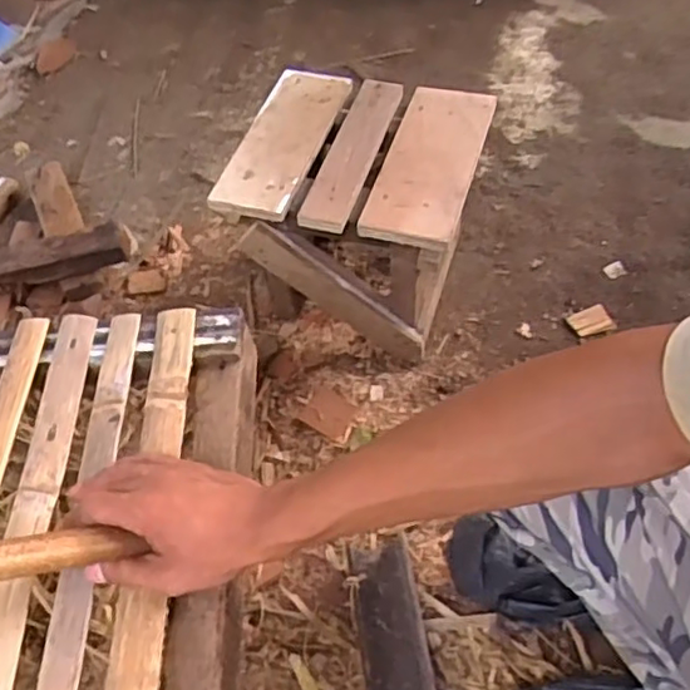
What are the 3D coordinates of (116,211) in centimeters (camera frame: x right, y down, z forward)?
(-39.8, -23.2, 128.0)

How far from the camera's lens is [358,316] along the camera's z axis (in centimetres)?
102.4

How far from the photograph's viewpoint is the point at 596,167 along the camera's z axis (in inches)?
52.53

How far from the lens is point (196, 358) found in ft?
2.015

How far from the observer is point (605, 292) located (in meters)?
1.162

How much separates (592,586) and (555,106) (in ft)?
3.631

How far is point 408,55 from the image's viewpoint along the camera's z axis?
5.178 ft

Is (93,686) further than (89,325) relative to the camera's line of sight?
Yes

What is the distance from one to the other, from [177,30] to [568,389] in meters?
1.464

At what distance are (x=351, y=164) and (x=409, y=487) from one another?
0.603m

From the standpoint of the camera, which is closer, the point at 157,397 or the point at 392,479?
the point at 392,479

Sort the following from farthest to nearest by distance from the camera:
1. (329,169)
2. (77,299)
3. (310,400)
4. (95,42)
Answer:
(95,42) > (77,299) > (310,400) > (329,169)

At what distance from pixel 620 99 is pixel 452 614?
43.56 inches

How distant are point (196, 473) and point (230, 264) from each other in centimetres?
73.1

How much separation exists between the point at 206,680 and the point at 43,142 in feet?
3.964

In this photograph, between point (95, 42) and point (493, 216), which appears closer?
point (493, 216)

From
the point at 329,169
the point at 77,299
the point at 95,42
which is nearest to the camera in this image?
the point at 329,169

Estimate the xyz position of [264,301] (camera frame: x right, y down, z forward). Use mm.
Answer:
(-120, -64, 1090)

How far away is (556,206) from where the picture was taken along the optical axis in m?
1.274

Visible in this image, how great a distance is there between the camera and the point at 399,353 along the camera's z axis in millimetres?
1056

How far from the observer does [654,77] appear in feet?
5.067

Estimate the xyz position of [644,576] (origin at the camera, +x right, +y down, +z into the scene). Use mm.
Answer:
(228, 176, 560)

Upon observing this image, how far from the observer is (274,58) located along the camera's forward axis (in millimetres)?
1572
